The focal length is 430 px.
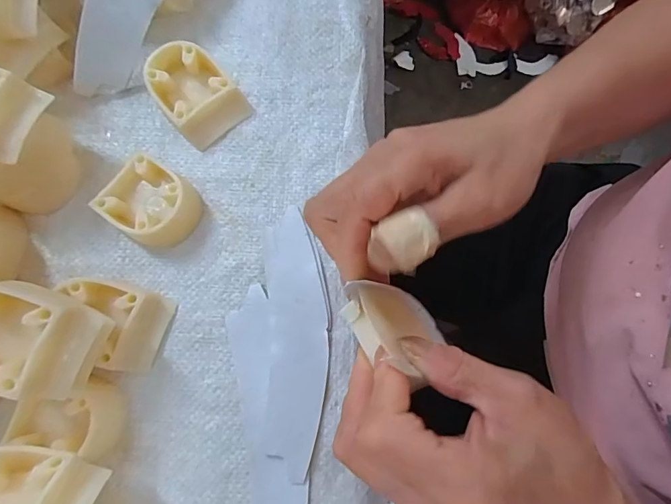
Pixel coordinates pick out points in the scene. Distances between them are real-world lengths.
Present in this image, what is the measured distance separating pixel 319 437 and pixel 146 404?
0.102 metres

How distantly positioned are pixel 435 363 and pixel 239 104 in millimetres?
209

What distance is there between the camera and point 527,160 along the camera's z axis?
7.21 inches

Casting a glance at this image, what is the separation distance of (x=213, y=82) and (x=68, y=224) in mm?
129

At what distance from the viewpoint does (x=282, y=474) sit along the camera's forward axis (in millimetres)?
242

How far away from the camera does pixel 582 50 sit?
0.228m

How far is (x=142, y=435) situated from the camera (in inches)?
10.08

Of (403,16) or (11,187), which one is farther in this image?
(403,16)

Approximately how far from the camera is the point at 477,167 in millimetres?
171

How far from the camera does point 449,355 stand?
0.175 meters

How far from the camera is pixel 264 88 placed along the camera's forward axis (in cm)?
29.6

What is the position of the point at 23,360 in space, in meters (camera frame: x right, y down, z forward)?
(-0.145, 0.051, 0.217)

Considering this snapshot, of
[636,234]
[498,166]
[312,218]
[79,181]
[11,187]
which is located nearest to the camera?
[498,166]

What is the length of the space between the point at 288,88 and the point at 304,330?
0.162 m

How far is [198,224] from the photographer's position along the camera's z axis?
0.922ft

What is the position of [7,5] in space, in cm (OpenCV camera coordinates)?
(-18.4, -14.0, 26.3)

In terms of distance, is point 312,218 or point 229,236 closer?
point 312,218

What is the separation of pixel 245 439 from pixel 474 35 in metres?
1.124

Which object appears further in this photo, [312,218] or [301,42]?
[301,42]

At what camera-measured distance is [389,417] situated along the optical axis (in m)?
0.149

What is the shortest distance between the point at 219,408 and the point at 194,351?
0.036 m

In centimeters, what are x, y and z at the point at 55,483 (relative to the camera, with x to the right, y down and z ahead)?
(-12.8, 10.6, 21.1)

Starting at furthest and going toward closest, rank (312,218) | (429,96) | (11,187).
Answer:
(429,96), (11,187), (312,218)
